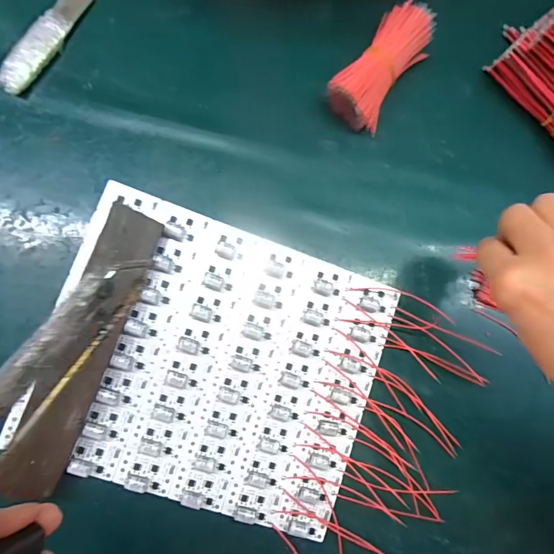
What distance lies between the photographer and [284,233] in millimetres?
333

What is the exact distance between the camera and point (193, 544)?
10.76 inches

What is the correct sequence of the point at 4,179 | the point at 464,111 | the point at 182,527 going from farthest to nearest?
the point at 464,111, the point at 4,179, the point at 182,527

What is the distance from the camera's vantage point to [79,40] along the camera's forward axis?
335 millimetres

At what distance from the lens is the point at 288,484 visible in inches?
11.41

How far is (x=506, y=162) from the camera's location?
1.173 ft

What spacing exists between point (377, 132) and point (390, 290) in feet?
0.43

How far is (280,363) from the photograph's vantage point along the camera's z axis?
307 mm

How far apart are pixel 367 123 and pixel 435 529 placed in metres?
0.33

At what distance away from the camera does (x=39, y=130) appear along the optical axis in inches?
12.78

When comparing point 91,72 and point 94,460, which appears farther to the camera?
point 91,72

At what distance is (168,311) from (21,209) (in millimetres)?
126

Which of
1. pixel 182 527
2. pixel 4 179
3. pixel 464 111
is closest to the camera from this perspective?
pixel 182 527

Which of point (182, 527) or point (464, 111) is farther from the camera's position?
point (464, 111)

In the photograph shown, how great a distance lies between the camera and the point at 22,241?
1.014 feet

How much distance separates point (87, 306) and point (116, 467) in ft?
0.53

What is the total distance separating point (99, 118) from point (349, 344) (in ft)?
0.83

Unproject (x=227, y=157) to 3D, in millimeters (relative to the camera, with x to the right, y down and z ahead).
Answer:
(-37, -92, 335)

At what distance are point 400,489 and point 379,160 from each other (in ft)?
0.87

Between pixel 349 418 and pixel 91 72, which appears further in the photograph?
pixel 91 72

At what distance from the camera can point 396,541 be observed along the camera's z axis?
28.4cm

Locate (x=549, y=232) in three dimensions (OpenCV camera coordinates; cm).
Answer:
(15.5, -2.5, 22.0)

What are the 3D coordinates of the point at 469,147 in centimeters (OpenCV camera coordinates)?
(16.9, -11.2, 35.5)
